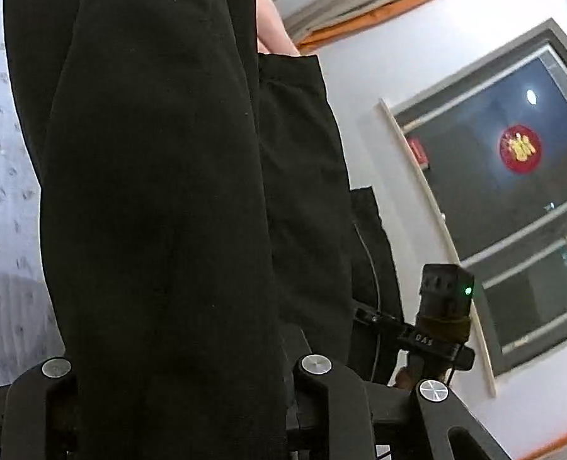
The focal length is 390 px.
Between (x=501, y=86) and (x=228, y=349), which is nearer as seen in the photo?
(x=228, y=349)

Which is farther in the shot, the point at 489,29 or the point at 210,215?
the point at 489,29

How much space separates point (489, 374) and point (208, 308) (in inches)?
80.80

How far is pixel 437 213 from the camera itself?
1.841 meters

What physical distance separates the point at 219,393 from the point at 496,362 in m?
2.114

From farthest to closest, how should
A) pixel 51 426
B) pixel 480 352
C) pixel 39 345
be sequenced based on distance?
pixel 480 352
pixel 39 345
pixel 51 426

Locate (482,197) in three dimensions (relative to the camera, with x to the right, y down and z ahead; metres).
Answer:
(1.065, -0.140, 1.847)

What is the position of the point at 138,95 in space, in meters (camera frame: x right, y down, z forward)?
(-0.029, -0.028, 0.072)

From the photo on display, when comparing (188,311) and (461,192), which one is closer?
(188,311)

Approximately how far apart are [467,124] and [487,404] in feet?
4.753

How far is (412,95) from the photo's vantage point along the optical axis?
1987 mm

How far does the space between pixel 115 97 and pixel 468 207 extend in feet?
6.770

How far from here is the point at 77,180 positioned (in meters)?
0.069

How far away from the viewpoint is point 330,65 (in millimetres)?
2174

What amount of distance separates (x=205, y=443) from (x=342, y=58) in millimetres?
2373

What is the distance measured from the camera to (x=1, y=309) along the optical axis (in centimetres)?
25.6

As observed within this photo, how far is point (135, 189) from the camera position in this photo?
0.226ft

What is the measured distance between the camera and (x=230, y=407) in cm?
6.5

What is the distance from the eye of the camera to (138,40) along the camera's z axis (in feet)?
0.246

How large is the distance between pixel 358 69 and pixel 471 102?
2.271ft

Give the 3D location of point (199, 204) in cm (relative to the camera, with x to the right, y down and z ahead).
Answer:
(-1.6, -0.5, 7.2)

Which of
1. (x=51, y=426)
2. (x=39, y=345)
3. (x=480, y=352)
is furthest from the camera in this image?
(x=480, y=352)

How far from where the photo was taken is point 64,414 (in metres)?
0.063
